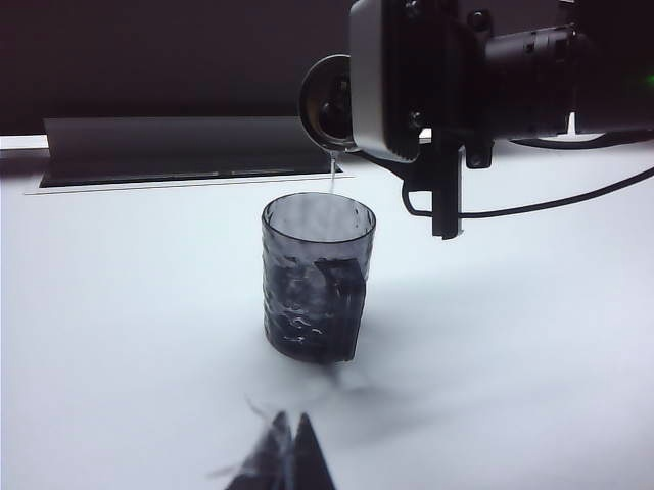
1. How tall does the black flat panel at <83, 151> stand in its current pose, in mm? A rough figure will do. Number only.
50
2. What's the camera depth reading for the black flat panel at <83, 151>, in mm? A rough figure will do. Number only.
596
